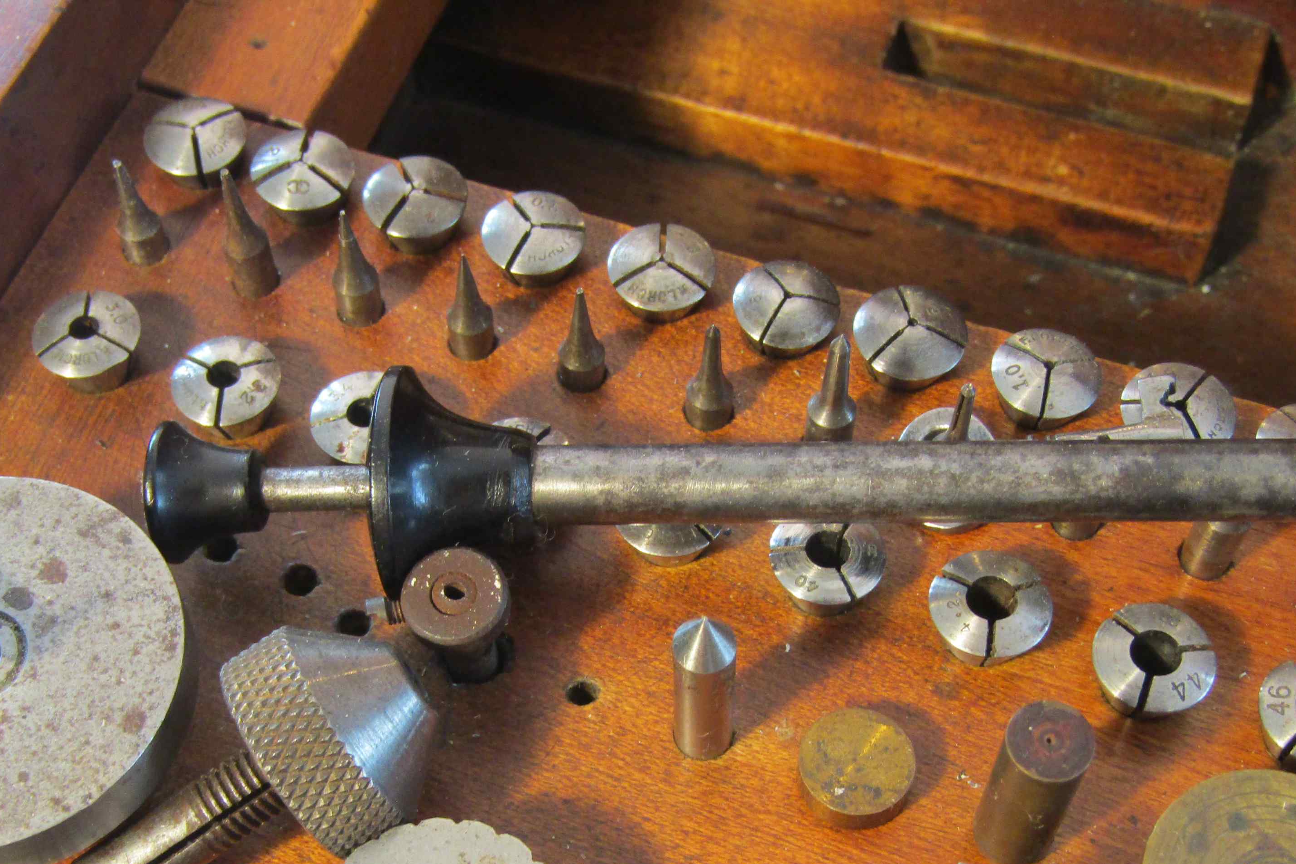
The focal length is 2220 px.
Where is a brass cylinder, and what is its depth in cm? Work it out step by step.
Position in the image: (1033, 782)
Opposite edges: (996, 863), (1066, 706)
Size in pixels = sqrt((1066 - 996)^2 + (863 - 706)^2) = 172 px
Actual size ≈ 1.5 cm
Distance = focal length * actual size / size in pixels = 2220 * 1.5 / 172 = 19.4 cm
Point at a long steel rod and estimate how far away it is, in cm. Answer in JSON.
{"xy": [915, 481], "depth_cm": 20.3}
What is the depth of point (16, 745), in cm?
19.6
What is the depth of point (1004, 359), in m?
0.228
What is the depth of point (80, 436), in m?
0.228
